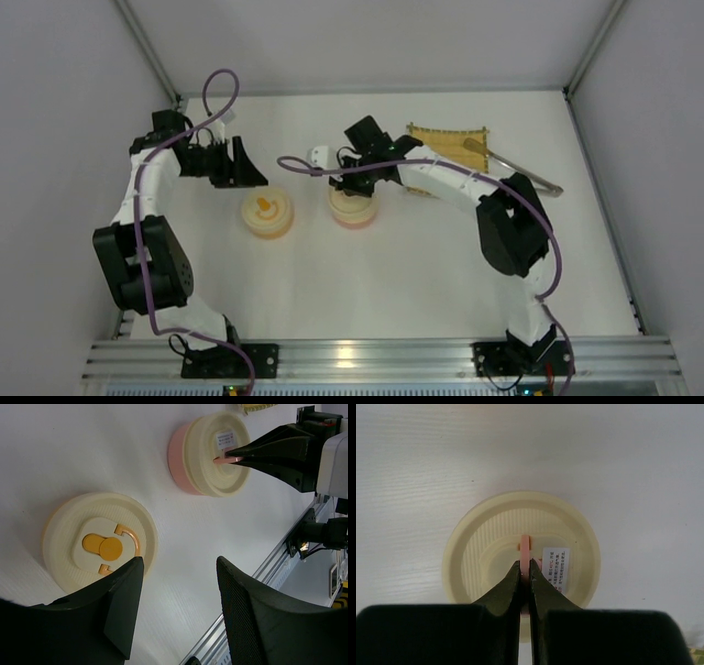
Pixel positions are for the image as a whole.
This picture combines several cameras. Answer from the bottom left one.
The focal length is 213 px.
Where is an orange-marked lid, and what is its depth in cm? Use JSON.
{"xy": [65, 535], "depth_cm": 19.0}
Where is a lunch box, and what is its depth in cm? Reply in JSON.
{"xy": [175, 455], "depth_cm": 30.4}
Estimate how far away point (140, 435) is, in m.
0.29
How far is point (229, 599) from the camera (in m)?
0.11
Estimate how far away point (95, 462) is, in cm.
25.6
